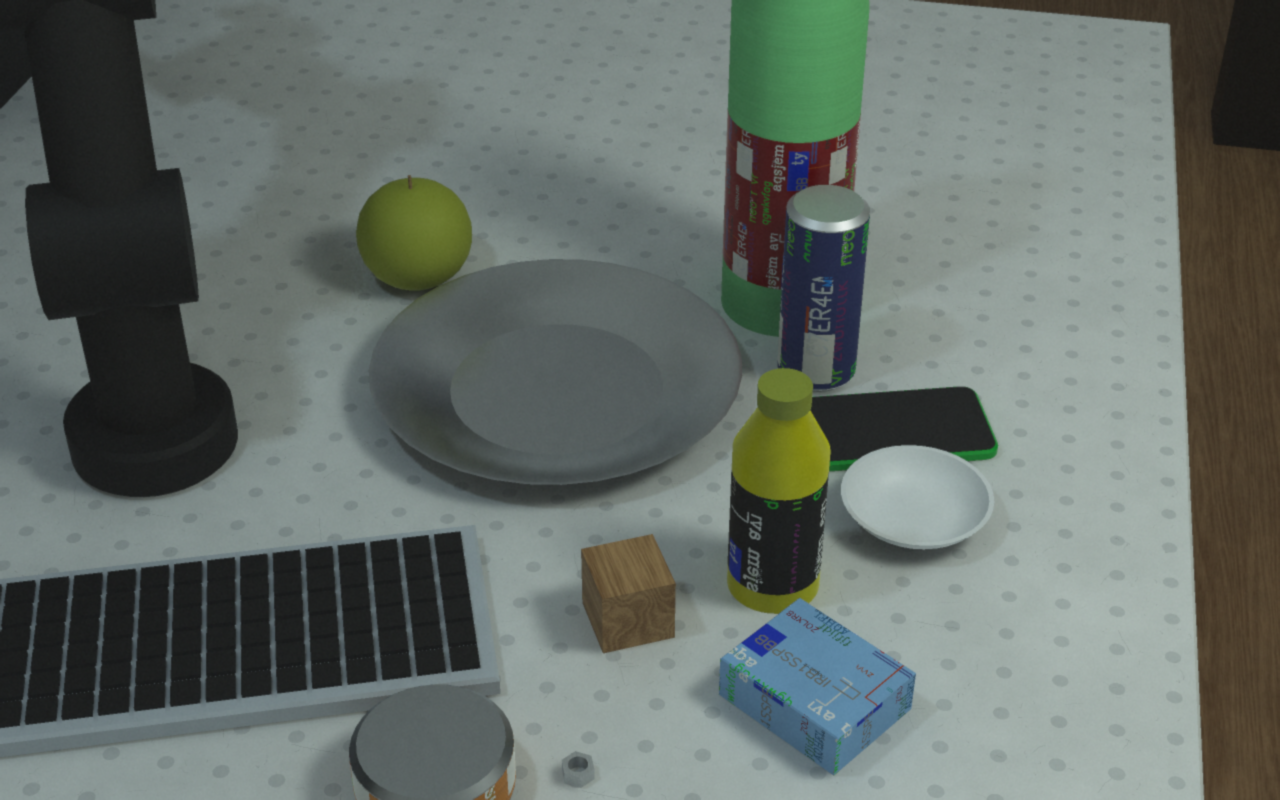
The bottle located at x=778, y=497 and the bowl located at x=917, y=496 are 16.2 cm apart.
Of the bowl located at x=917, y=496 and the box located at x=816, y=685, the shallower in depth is the box.
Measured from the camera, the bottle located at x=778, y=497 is 103.3 cm away.
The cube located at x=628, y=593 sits 104.0 cm from the camera.
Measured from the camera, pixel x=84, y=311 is 109.8 cm away.
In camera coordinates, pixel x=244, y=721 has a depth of 101.5 cm.
